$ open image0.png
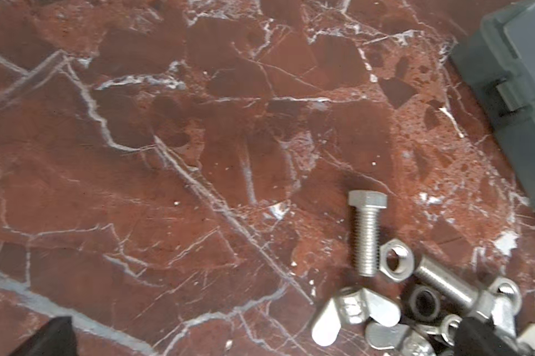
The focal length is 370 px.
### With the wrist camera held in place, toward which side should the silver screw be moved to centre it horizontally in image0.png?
left

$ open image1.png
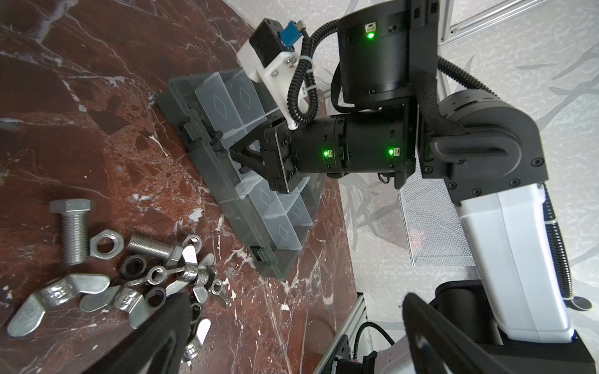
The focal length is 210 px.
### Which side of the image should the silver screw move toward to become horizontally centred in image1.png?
right

